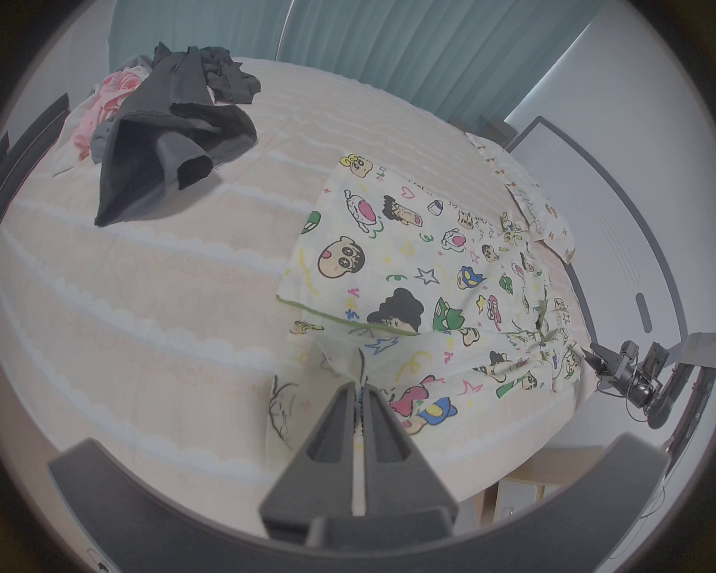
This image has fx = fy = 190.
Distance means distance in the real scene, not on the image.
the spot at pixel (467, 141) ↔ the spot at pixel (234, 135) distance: 42.1 inches
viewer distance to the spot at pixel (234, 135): 7.8 inches
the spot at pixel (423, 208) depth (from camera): 10.6 inches
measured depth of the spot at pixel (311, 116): 11.9 inches
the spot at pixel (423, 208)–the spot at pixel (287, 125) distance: 10.6 inches
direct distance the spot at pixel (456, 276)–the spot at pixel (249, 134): 13.2 inches
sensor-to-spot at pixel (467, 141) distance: 29.8 inches
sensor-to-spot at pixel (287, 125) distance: 10.2 inches
